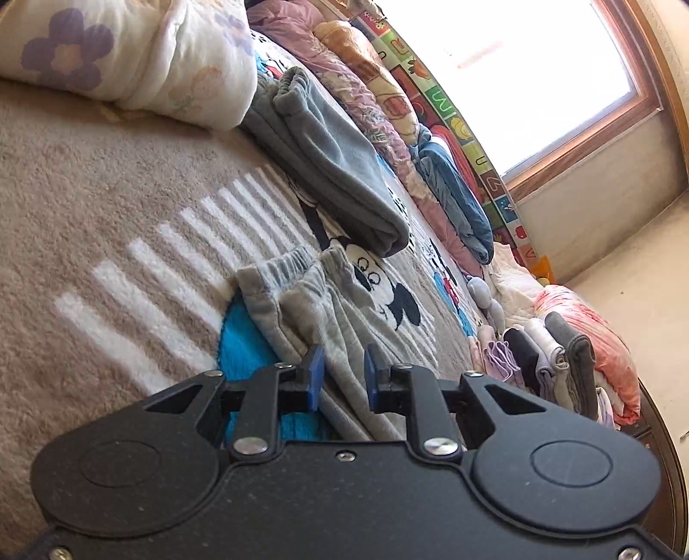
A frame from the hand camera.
I'm trying to figure out how much farther back the spot at [432, 356] is than the spot at [158, 377]. Any idea?
26.7 cm
I'm trying to figure out how much farther back the spot at [429, 114] is than the spot at [201, 83]. Any idea?
123.0 cm
I'm trying to figure out how much farther back the spot at [591, 248] is than the spot at [487, 406]. Any idea?
160.0 cm
what is distance between the spot at [429, 114] and the sweatpants at pixel [327, 310]
152.6 cm
How far is the sweatpants at pixel [327, 310] from me, looking through this camera?
18.1 cm
Report the depth value at the spot at [299, 278].
19.1 cm
